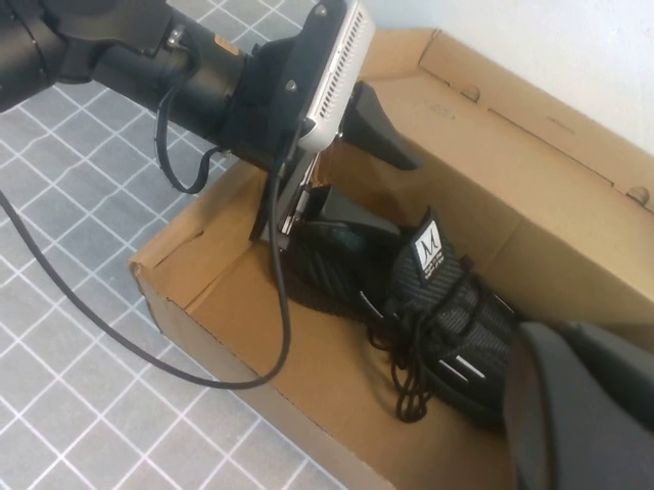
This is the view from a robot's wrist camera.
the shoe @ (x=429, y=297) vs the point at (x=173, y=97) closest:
the point at (x=173, y=97)
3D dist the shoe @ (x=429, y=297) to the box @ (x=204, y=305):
7.6 inches
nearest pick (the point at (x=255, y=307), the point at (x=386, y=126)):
the point at (x=386, y=126)
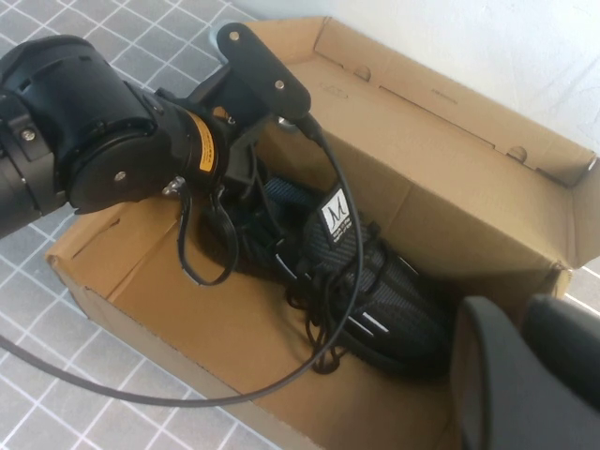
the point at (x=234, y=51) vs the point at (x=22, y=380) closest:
the point at (x=234, y=51)
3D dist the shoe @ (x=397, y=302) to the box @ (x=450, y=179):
4.4 inches
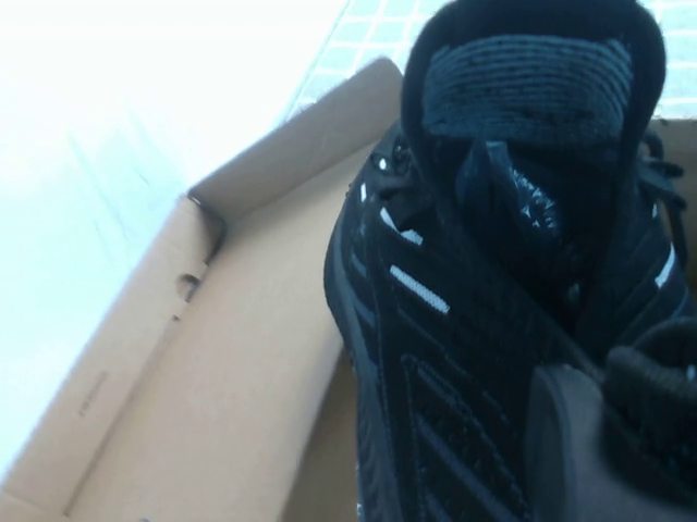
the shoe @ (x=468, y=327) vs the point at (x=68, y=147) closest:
the shoe @ (x=468, y=327)
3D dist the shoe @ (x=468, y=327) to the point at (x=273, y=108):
20.3 inches
